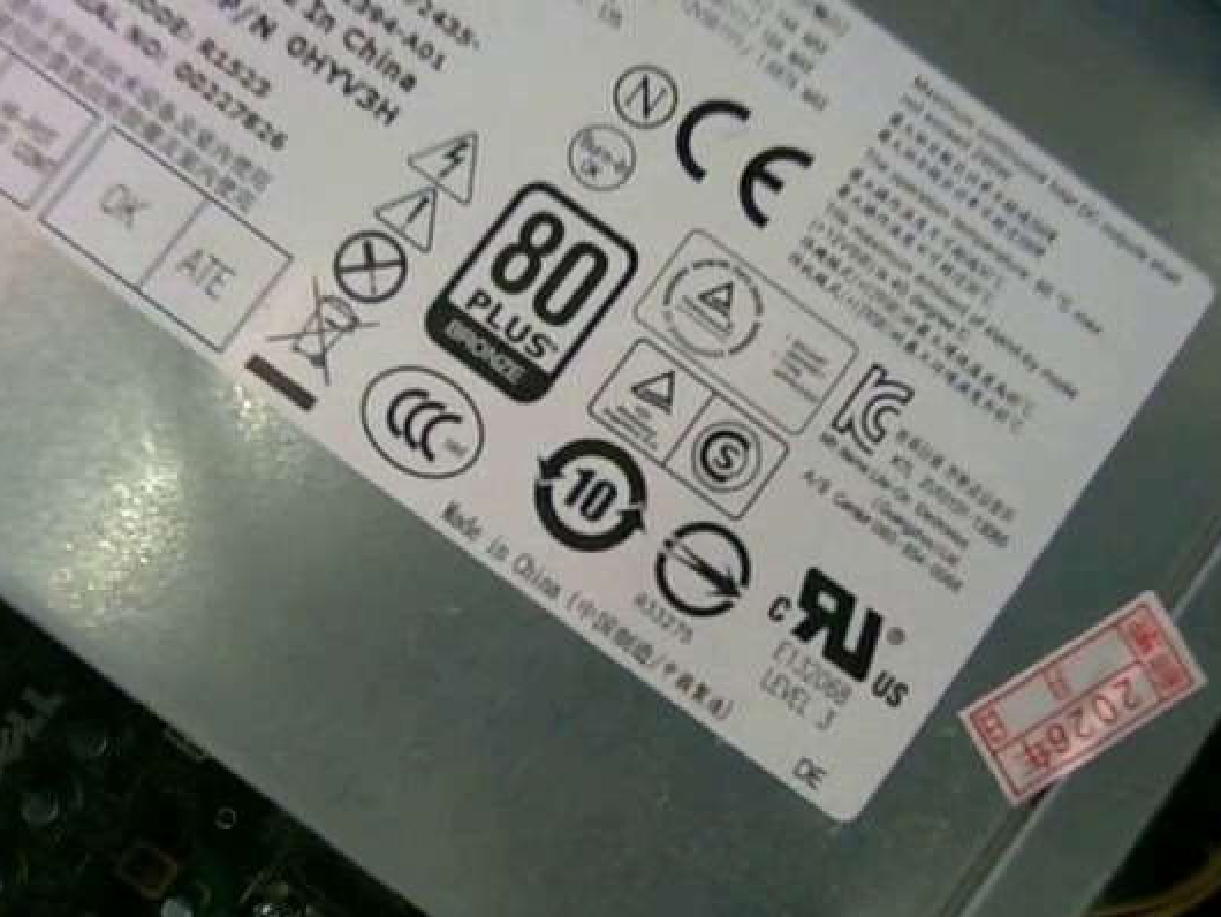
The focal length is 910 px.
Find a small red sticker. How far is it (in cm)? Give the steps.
Pixel: (1056, 715)
Edge pixels: (987, 761), (1180, 635)
Size in pixels = √((1180 − 987)² + (761 − 635)²) = 230 px
Actual size ≈ 1.5 cm
Depth = focal length × actual size ÷ size in pixels = 910 × 1.5 ÷ 230 = 5.9 cm
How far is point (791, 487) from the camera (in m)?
0.06
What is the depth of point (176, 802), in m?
0.19
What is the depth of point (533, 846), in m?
0.06
